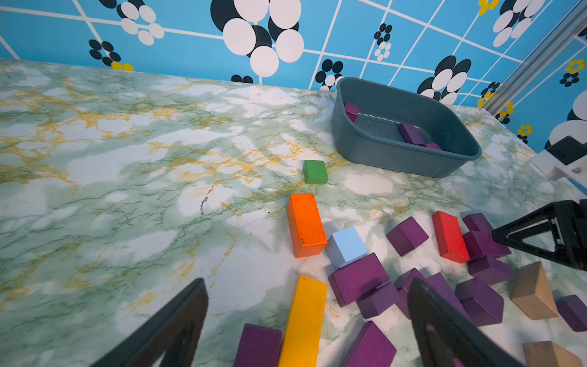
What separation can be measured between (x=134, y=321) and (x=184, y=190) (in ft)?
0.39

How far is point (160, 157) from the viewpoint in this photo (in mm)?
257

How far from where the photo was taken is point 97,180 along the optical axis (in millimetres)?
220

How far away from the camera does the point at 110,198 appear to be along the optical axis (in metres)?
0.21

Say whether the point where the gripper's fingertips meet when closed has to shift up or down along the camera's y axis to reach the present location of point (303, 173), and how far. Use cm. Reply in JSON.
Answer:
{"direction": "up", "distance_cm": 4.9}

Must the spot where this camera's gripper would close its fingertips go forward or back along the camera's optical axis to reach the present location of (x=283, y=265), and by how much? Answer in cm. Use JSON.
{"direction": "forward", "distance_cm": 12.0}

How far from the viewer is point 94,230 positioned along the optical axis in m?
0.19

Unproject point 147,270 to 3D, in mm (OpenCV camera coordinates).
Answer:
(-140, 83, 184)

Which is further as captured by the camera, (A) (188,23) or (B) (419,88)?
(B) (419,88)

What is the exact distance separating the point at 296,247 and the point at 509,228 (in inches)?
10.99

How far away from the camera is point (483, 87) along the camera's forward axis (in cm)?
62.5

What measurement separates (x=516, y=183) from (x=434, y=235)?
29.5 centimetres

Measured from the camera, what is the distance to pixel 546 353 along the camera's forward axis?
204 mm

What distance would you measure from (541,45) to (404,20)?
46.1cm

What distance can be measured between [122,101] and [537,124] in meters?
0.98

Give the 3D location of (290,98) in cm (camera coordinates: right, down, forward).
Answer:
(-2.6, -13.8, 41.1)

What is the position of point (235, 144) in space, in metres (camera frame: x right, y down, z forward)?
(-0.099, -0.038, 0.301)

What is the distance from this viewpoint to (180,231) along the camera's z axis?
21.0cm

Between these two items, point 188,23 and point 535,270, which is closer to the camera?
point 535,270

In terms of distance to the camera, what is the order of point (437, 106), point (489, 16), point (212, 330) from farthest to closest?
point (489, 16) → point (437, 106) → point (212, 330)

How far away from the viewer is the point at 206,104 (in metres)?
0.34

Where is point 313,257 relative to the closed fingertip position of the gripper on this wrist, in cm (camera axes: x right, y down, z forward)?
(1.2, 3.9, 13.4)

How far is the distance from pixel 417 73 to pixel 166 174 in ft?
1.91

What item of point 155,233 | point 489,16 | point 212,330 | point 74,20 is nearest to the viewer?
point 212,330

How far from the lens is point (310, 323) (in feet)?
0.58

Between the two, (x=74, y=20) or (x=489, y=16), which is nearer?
(x=74, y=20)

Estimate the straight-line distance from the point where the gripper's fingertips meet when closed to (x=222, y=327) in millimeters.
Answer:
126
